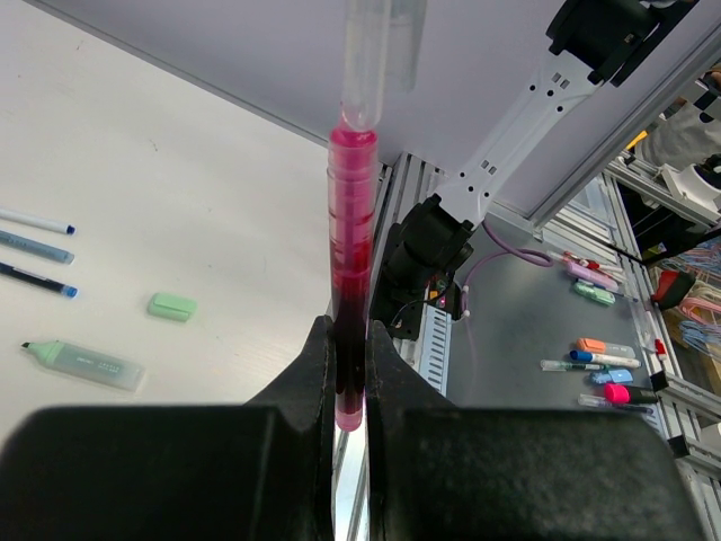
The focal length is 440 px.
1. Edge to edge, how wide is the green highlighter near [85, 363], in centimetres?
2.5 cm.
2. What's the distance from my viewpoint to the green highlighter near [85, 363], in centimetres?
39.6 cm.
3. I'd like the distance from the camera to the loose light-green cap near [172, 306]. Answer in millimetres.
454 mm.
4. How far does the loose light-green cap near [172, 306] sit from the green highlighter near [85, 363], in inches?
3.7 in.
